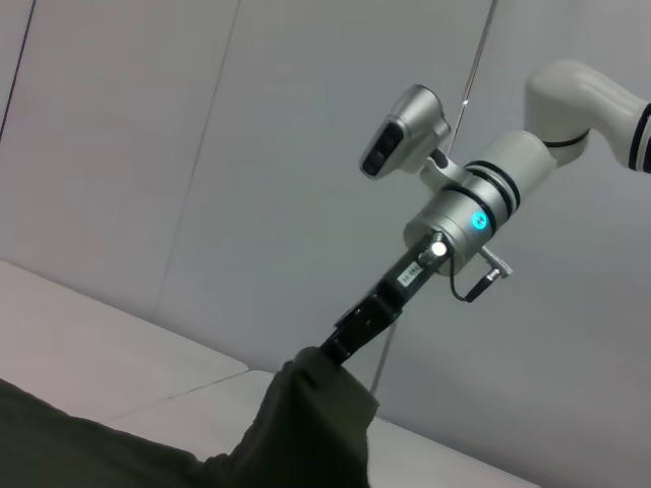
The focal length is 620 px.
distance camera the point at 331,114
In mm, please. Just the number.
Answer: 875
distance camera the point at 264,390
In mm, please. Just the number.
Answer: 806
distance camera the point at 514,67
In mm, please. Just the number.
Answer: 799
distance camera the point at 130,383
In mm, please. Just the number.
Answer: 701
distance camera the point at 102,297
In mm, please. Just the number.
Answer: 991
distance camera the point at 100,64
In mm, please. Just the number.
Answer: 994
